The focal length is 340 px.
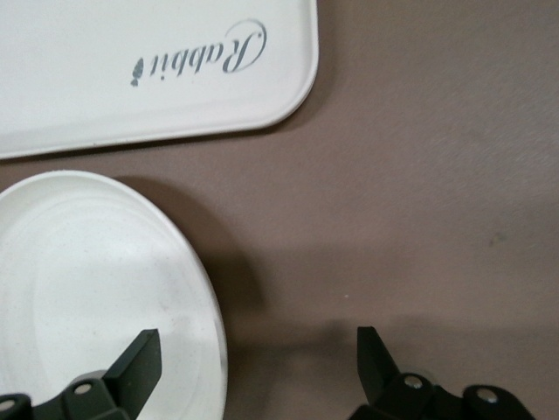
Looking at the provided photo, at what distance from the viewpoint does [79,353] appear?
8.16 inches

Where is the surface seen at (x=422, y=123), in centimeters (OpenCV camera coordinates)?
(6.7, -4.2, 16.1)

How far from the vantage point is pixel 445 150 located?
15.9cm

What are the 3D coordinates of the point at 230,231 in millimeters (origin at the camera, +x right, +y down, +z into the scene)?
(-28, 11, 186)

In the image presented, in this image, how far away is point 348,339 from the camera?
0.551 feet

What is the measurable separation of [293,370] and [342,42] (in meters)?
0.171

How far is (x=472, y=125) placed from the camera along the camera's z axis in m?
0.156

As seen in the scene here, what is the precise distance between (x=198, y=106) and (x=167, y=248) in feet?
0.262

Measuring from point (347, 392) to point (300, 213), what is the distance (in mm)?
93

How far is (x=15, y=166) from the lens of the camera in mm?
227

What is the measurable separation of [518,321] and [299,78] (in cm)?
15.4

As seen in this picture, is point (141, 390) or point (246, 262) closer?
point (141, 390)

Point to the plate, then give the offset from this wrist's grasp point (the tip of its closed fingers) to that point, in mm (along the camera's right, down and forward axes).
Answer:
[88, 290], offset (-107, -12, 41)

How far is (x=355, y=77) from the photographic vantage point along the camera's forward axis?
0.169m

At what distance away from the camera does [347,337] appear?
16.8 centimetres

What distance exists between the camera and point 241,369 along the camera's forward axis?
182 millimetres

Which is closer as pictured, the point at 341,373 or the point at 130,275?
the point at 341,373

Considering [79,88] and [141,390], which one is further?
[79,88]
